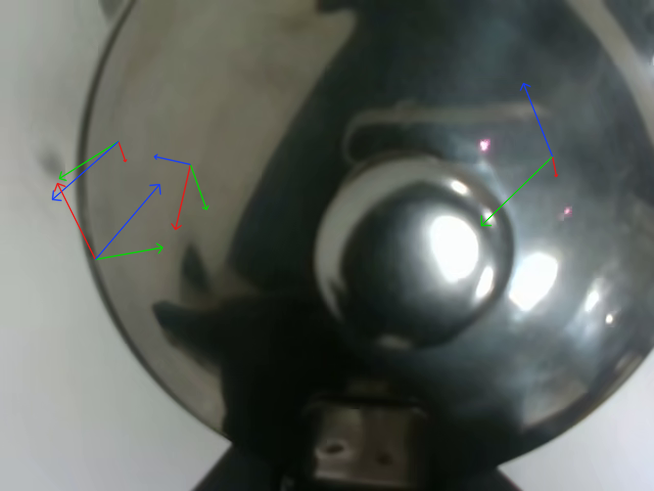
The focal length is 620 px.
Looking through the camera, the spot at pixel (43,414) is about 0.28 meters away.
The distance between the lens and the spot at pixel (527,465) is 0.25 meters.
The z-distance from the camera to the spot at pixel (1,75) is 0.26 meters.
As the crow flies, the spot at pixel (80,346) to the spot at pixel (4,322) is 0.04 meters.
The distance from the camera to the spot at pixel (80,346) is 0.27 meters.
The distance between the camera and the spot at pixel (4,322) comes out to 0.28 meters.
